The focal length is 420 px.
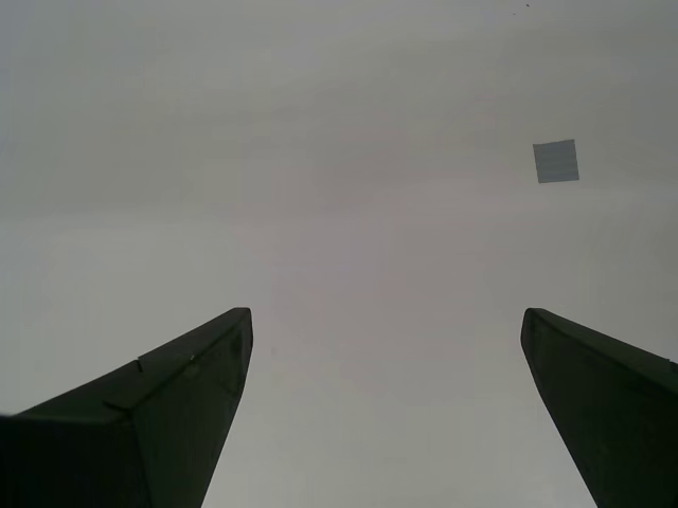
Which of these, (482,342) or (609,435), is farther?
(482,342)

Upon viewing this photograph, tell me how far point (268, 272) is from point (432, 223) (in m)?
0.099

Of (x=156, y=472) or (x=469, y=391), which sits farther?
(x=469, y=391)

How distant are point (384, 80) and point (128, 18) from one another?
168 millimetres

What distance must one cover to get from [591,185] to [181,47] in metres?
0.259

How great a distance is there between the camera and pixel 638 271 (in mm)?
229

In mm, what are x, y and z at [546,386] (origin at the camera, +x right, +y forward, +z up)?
(45, 94, -29)

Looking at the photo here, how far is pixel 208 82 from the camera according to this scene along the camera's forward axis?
0.833 feet

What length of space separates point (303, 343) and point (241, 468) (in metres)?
0.079

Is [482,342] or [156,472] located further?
[482,342]

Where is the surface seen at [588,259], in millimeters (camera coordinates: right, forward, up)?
(135, 231, -1)

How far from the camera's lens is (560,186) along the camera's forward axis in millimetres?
235

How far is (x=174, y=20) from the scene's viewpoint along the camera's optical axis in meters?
0.259

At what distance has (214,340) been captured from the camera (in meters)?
0.083

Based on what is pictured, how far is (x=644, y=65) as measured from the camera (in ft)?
0.776

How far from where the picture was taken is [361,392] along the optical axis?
23.4cm

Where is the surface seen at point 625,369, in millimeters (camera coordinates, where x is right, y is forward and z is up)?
(48, 71, -19)

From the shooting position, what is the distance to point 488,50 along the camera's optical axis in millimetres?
244

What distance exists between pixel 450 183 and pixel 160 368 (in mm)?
202

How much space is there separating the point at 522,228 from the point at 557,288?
0.127ft

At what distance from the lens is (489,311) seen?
23.3 cm
